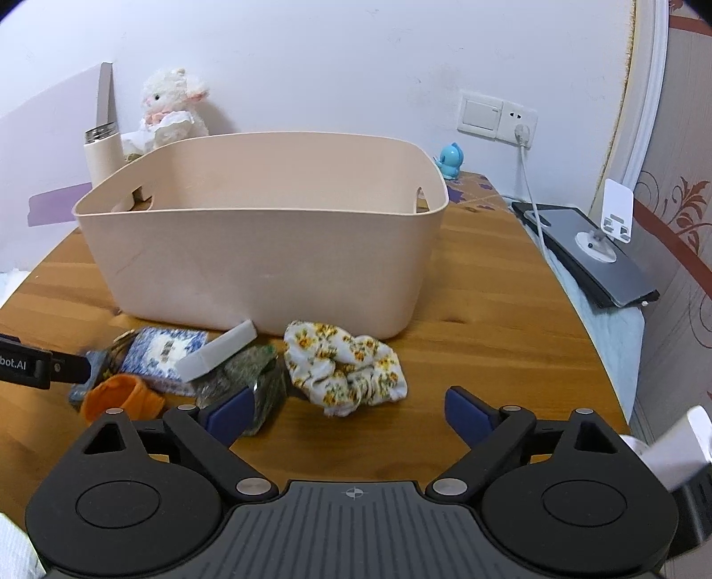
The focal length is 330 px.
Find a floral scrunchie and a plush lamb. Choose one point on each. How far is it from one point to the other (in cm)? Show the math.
Floral scrunchie: at (346, 370), depth ≈ 20.1 cm
Plush lamb: at (171, 107), depth ≈ 46.0 cm
Offset in the image plane ≈ 53.2 cm
Depth offset = 46.0 − 20.1 = 25.9 cm
Distance = √(offset in the image plane² + depth offset²) = √(53.2² + 25.9²) = 59.2 cm
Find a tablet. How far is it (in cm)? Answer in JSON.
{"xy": [620, 280], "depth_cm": 44.9}
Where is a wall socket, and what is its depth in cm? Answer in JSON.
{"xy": [499, 116], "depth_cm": 53.9}
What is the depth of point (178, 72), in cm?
43.5
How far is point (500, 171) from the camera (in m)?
0.625
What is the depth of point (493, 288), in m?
0.329
